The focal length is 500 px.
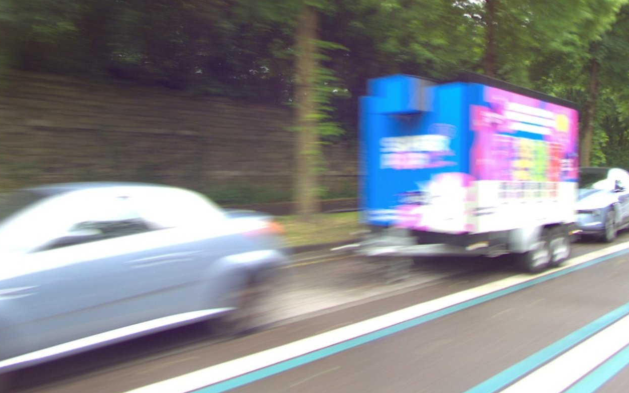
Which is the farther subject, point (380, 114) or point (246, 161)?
point (246, 161)

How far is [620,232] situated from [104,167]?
41.1 ft

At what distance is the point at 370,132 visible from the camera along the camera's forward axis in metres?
7.82

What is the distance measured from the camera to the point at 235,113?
1517cm

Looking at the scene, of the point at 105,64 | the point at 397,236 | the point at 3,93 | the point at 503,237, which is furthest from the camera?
the point at 105,64

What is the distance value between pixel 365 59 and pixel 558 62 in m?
8.54

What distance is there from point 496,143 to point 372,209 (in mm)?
1980

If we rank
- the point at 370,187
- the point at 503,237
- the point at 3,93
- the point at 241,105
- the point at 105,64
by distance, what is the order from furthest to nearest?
the point at 241,105
the point at 105,64
the point at 3,93
the point at 370,187
the point at 503,237

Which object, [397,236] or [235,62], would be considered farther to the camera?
[235,62]

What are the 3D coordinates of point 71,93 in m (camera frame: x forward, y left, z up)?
(11.67, 5.99, 2.44)

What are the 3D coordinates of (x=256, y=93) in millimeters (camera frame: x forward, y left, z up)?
(16775, 1984, 3409)

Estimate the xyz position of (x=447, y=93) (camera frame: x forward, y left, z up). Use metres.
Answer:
(6.86, -1.79, 1.35)

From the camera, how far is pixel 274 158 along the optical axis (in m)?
16.2

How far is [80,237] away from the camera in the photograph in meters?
4.70

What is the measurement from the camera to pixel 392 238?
6763 millimetres

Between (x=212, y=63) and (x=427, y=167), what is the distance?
11.1 meters

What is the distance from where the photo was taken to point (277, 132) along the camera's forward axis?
53.6ft

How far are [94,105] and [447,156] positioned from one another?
29.9 ft

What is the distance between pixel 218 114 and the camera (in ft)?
48.2

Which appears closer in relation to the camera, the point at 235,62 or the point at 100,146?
the point at 100,146

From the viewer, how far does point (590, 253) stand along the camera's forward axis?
9.15 meters

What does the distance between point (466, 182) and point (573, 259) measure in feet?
10.1

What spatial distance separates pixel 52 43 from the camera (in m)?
12.7
